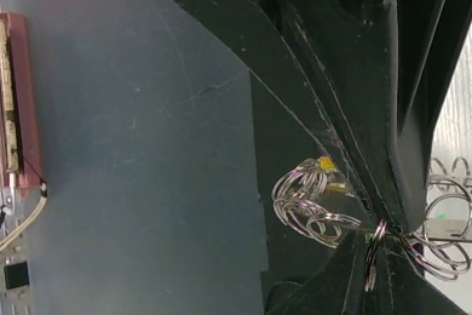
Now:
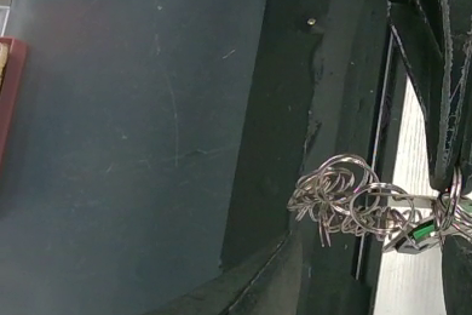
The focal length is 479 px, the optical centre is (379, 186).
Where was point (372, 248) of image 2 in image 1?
hidden
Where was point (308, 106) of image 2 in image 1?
hidden
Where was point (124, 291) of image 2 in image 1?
[179, 240]
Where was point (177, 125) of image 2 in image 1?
[183, 64]
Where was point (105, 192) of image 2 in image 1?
[136, 148]
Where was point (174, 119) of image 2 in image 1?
[180, 58]
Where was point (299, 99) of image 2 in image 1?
hidden
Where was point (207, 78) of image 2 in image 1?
hidden
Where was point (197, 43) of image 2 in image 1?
out of view
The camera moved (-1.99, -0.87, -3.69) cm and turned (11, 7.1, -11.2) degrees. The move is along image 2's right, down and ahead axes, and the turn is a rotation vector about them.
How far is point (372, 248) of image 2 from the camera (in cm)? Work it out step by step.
Same point in image 1: hidden, so can't triangulate
Estimated depth ≈ 42.0 cm
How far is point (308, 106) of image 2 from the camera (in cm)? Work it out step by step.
Same point in image 1: hidden, so can't triangulate
Estimated depth ≈ 45.5 cm
